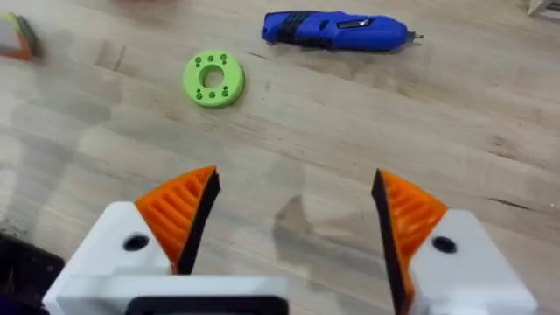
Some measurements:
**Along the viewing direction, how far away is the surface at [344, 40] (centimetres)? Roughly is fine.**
45 centimetres

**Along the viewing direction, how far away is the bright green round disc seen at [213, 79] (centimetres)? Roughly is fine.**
49 centimetres

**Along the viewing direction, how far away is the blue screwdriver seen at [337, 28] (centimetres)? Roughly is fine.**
44 centimetres

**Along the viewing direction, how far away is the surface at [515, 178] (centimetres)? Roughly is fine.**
42 centimetres

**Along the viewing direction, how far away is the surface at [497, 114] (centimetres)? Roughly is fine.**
44 centimetres

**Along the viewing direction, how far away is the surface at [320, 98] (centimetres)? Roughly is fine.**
47 centimetres

